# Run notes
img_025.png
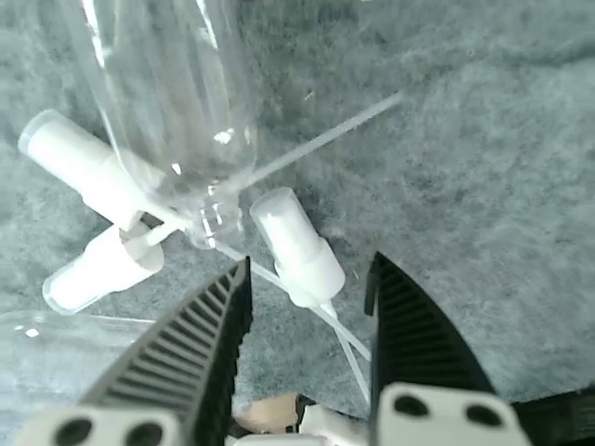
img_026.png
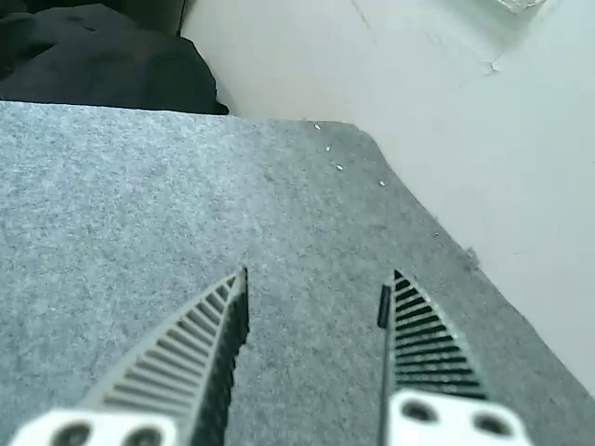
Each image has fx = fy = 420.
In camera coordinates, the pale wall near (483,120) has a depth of 51.4 centimetres.
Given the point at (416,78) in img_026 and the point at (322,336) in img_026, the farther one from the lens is the point at (416,78) in img_026.
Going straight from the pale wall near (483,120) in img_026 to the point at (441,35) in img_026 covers 12.8 centimetres.
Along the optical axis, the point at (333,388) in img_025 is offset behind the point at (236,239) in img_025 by 3.1 centimetres.
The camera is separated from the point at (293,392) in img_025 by 20.2 centimetres.
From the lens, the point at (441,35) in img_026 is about 54.5 centimetres away.
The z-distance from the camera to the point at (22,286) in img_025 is 17.7 centimetres.
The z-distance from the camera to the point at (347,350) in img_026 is 35.6 centimetres.
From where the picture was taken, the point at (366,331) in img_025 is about 18.7 centimetres away.
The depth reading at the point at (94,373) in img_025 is 19.2 centimetres.
